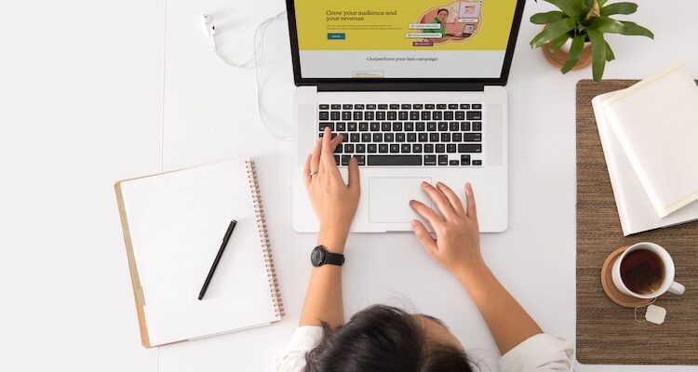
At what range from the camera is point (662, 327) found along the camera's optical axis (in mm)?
957

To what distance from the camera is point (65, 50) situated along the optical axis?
1073 millimetres

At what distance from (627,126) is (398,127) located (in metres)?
0.35

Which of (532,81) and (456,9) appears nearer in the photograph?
(456,9)

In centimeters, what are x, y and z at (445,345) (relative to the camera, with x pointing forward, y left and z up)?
(80, -12, -20)

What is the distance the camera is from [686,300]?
0.96 m

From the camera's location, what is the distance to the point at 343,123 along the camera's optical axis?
1.01m

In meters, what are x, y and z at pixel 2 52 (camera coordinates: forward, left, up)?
(1.08, 0.60, 0.23)

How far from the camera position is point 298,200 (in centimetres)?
101

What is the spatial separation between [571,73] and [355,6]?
400 millimetres

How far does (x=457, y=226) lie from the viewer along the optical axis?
0.98m

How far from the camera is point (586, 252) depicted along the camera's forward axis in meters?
0.98

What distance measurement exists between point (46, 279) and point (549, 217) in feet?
2.70

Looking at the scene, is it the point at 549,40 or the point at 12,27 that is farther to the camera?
the point at 12,27

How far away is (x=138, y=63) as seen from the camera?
1.06 m

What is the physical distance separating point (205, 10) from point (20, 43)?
0.33m

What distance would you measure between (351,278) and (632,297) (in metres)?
0.43

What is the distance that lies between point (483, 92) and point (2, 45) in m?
0.82

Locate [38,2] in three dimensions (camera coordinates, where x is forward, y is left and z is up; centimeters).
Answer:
(109, 54, 32)

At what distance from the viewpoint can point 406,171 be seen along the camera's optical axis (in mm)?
1001
